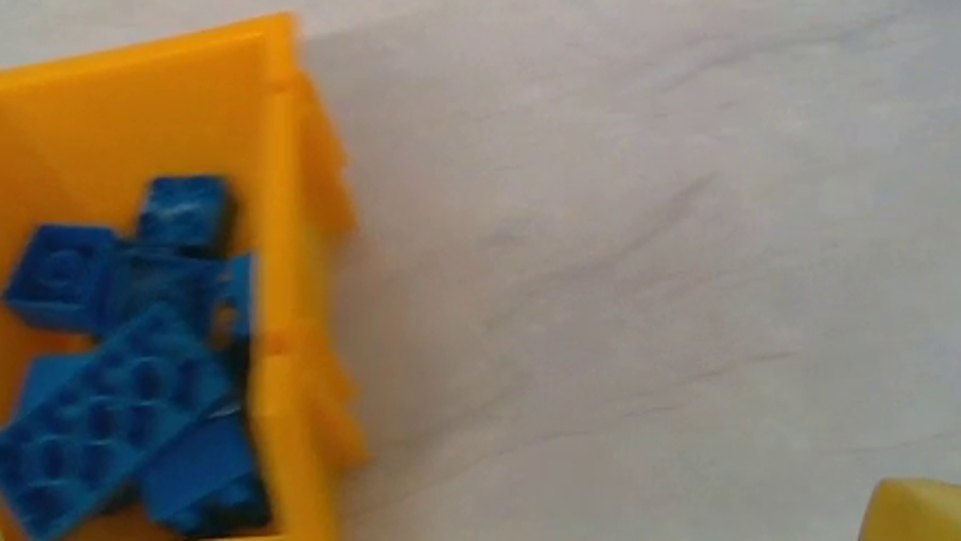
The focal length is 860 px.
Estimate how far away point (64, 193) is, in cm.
32.4
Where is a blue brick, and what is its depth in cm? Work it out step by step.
Location: (58, 290)
Opposite edges: (52, 327), (66, 227)
Span in pixels = √((66 − 52)² + (327 − 227)²) = 101 px
Physical span ≈ 3.4 cm
Depth = focal length × physical span ÷ span in pixels = 860 × 3.4 ÷ 101 = 29.0 cm
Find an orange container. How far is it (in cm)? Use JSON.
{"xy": [62, 139], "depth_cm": 30.6}
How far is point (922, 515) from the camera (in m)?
0.08
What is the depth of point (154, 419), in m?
0.24
